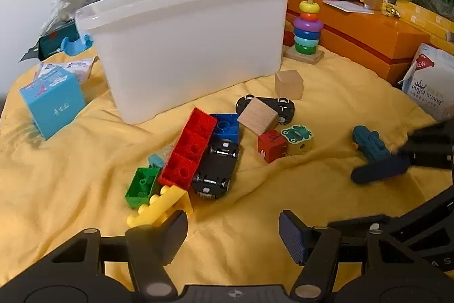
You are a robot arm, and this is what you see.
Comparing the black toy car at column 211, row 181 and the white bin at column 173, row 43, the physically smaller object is the black toy car.
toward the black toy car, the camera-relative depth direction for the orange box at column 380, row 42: closer
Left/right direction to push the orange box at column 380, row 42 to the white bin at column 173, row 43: left.
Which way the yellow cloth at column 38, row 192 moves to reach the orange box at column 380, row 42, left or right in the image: right.
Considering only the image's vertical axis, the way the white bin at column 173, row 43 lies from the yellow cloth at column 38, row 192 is up.
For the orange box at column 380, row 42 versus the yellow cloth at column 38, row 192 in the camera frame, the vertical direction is up.
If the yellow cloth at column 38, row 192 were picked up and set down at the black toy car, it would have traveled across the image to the right.
